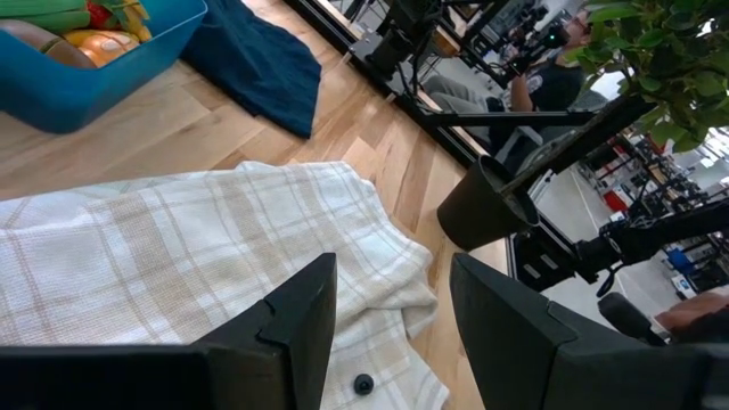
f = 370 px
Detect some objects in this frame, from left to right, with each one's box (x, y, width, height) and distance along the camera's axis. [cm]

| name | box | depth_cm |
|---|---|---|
| blue plastic bin | [0, 0, 207, 133] | 22.3 |
| white plaid cloth | [0, 162, 448, 248] | 22.8 |
| orange toy vegetable | [64, 30, 75, 37] | 28.2 |
| red toy vegetable | [87, 0, 34, 30] | 30.2 |
| dark blue cloth | [182, 0, 139, 138] | 45.8 |
| black round button | [353, 374, 21, 21] | 28.5 |
| black plant pot | [437, 156, 102, 95] | 49.2 |
| green potted plant | [439, 0, 290, 248] | 34.7 |

